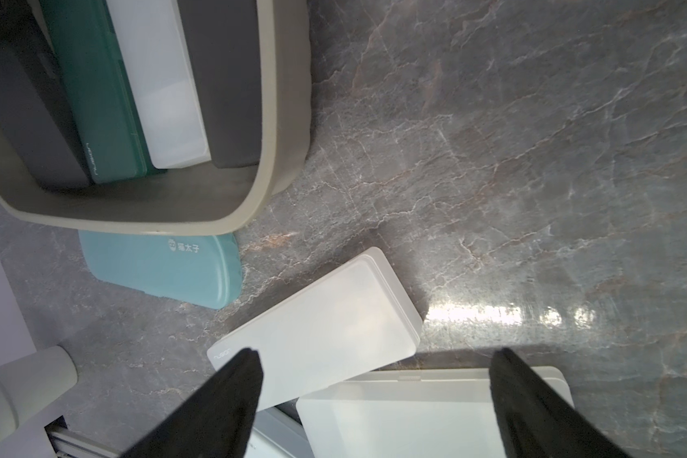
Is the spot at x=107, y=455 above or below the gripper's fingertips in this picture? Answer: below
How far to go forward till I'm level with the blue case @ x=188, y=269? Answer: 13.5 cm
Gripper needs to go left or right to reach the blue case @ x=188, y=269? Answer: left
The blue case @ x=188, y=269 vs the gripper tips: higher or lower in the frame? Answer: higher
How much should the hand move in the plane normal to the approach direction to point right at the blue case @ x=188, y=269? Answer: left 16.8 cm, down 6.5 cm
